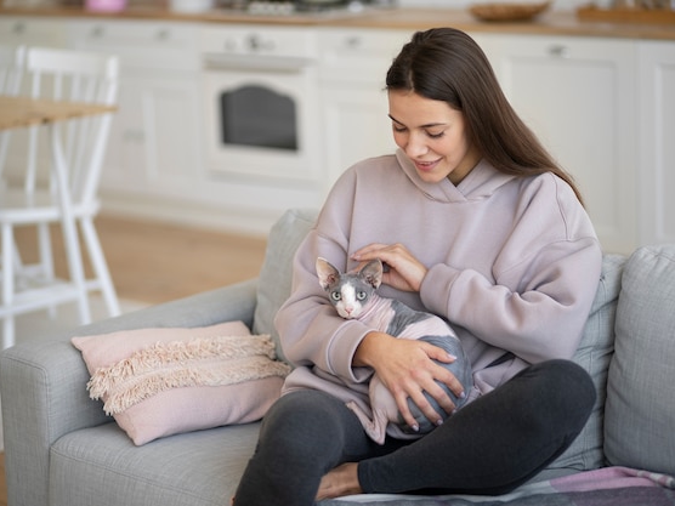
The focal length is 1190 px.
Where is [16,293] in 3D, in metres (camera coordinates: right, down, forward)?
(-1.07, 0.13, 3.98)

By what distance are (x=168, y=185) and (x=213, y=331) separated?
10.7 ft

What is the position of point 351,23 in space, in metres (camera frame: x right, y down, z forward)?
(0.06, -0.90, 4.69)

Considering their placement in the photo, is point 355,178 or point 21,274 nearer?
point 355,178

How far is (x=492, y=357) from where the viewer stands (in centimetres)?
201

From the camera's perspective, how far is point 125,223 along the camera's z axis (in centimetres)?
563

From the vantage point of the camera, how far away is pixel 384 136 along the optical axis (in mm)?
4713

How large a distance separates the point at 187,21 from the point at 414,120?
3.37 metres

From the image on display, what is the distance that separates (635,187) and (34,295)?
6.83ft

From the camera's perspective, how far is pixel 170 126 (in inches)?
214

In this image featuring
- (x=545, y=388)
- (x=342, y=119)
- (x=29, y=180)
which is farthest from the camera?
(x=342, y=119)

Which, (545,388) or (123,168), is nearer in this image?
(545,388)

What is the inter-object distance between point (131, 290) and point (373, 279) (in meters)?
2.61

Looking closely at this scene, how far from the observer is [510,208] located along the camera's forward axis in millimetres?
2060

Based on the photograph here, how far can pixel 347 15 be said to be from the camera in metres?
4.88

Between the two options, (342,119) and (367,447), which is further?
(342,119)

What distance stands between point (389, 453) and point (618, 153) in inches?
97.1

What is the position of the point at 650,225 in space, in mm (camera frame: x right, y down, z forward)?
(1095, -98, 4154)

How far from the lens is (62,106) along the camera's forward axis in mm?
3741

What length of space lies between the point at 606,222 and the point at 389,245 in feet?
7.64

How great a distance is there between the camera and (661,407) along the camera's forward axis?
187 centimetres

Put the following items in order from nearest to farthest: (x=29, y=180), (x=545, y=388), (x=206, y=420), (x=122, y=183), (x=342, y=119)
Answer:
1. (x=545, y=388)
2. (x=206, y=420)
3. (x=29, y=180)
4. (x=342, y=119)
5. (x=122, y=183)

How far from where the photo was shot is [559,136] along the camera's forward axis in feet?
14.1
